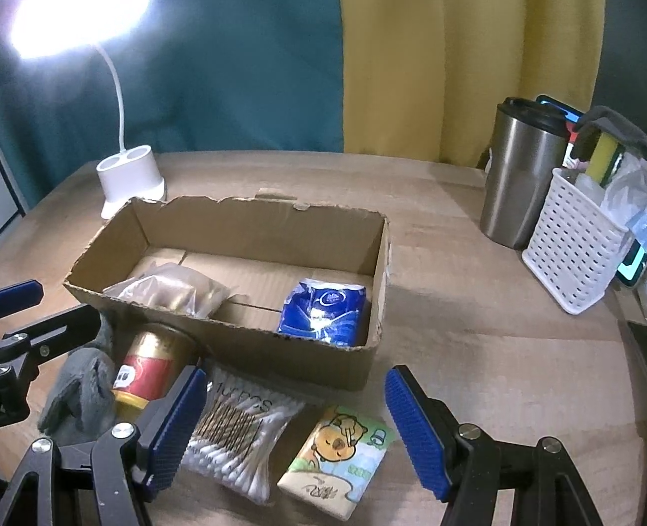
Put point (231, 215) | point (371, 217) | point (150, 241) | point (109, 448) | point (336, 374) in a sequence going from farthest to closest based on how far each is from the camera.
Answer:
point (150, 241), point (231, 215), point (371, 217), point (336, 374), point (109, 448)

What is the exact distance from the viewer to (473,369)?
0.213m

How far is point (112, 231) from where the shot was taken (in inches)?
9.85

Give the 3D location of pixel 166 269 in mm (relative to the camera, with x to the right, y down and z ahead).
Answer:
(-124, 4, 223)

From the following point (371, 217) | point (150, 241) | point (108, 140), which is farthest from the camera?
point (108, 140)

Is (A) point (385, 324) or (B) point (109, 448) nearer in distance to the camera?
(B) point (109, 448)

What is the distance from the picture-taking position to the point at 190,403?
0.280 ft

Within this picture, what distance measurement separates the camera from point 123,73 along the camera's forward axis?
402 millimetres

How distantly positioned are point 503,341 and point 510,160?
182 millimetres

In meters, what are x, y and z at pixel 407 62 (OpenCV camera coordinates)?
(0.126, -0.289, 0.362)

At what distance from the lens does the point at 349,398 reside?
0.658ft

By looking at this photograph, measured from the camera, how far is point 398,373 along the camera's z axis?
0.338 feet

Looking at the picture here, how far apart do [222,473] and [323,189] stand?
1.182ft

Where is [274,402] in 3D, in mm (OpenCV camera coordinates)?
(-29, 84, 170)

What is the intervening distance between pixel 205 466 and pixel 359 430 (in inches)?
3.66

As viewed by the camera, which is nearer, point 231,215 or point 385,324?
point 385,324

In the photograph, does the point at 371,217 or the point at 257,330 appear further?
the point at 371,217

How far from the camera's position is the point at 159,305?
0.684 ft

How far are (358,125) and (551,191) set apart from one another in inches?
12.57

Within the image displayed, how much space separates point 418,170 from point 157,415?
48.3cm

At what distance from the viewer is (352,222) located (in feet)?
0.819

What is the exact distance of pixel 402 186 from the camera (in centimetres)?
42.4

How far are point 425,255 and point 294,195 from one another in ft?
0.622
